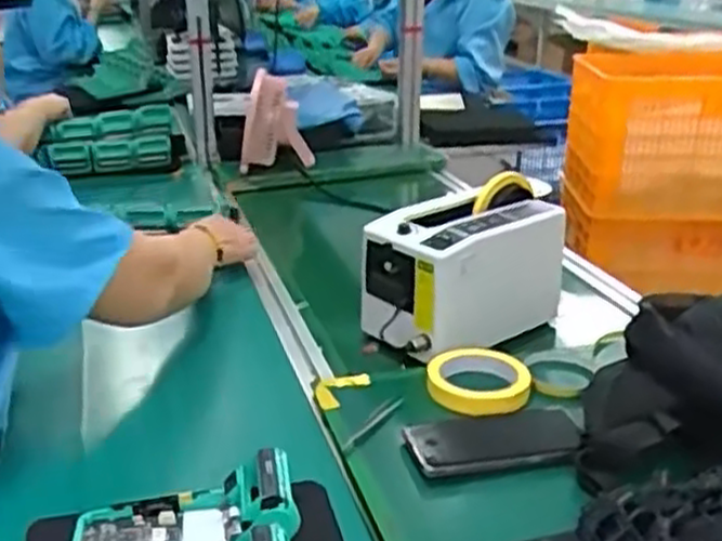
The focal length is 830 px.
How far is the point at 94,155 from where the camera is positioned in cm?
166.1

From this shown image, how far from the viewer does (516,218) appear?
1007mm

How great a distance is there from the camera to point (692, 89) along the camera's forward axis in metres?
2.544

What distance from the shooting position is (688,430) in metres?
0.705

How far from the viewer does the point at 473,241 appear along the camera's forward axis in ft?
3.055

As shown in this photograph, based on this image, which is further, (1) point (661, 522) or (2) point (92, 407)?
(2) point (92, 407)

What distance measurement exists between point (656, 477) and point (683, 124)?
2135mm

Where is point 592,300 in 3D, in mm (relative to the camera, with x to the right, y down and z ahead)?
(326, 42, 1193)

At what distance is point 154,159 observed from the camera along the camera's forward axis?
1.760 meters

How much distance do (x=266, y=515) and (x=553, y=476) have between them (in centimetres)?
27.1

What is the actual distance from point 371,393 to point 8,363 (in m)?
0.364

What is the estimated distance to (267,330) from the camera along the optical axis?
1.224 metres

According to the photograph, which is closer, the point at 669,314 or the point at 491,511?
the point at 491,511

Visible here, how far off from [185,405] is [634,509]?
28.45 inches

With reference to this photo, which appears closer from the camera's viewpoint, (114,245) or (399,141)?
(114,245)

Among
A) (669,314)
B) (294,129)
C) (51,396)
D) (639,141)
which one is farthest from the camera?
(639,141)

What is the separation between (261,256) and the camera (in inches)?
47.94

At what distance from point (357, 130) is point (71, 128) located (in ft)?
2.299

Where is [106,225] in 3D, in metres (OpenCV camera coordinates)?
(-0.257, -0.045, 0.829)

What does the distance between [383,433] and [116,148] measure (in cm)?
111.6

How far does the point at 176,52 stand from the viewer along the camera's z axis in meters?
2.570

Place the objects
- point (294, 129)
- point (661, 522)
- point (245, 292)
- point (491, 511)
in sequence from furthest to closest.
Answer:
1. point (294, 129)
2. point (245, 292)
3. point (491, 511)
4. point (661, 522)

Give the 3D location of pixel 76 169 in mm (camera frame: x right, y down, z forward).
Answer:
(-579, -206, 1666)
